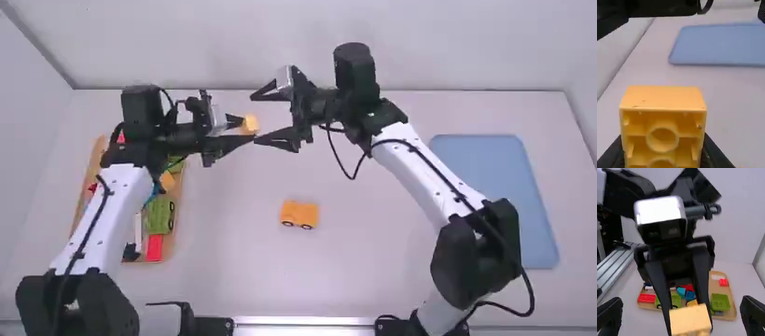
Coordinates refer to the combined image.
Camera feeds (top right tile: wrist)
Input: Tell me how far into the scene the yellow brick seen at (663, 99) sits, measured from the camera. [centimetres] Number only.
Output: 7.8
Input: the spot at pixel (618, 56) further than 94 cm from cam
Output: no
Input: So how much further back is the spot at pixel (656, 48) than the spot at pixel (658, 7), then? [centimetres] Number only.
Output: 62.9
Input: Which is the closer of the two, the spot at pixel (644, 114) or the spot at pixel (732, 92)?
Output: spot at pixel (644, 114)
Input: Find the depth of the spot at pixel (751, 145). [centimetres] Number only.
Output: 42.3
Input: what's the real distance the yellow brick seen at (663, 99) to the spot at pixel (656, 48)
[centimetres] Number only.
Output: 70.5
Input: What's the depth of the spot at pixel (719, 143) in this frame? [centimetres] Number only.
Output: 43.5
Input: how far apart the spot at pixel (658, 7) and the spot at pixel (751, 145)
[centimetres] Number only.
Output: 37.9
